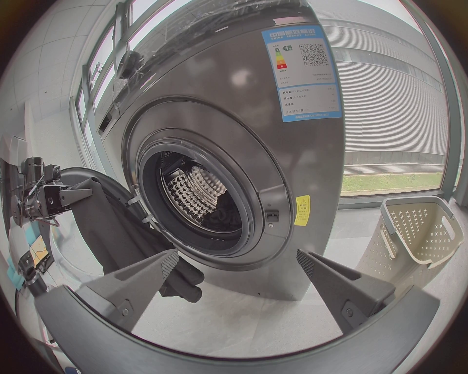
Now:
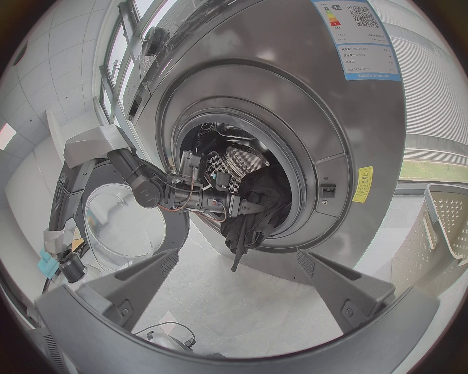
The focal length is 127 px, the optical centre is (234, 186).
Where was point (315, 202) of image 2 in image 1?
[263, 225]
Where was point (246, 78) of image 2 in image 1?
[199, 115]
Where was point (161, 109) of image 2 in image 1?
[128, 130]
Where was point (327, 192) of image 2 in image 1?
[272, 216]
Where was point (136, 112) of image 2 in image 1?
[106, 127]
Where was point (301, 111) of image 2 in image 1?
[244, 148]
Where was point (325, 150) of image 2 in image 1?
[266, 181]
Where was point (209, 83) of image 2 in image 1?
[169, 116]
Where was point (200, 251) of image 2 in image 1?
hidden
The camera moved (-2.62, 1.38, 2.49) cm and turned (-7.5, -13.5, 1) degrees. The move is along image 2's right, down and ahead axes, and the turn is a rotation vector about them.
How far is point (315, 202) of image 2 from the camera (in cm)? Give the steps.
Same point in image 1: (263, 225)
Lens distortion: too large to triangulate
Estimated depth ≈ 17.5 cm
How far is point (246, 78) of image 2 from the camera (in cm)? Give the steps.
Same point in image 1: (199, 115)
Lens distortion: too large to triangulate
Estimated depth ≈ 11.9 cm
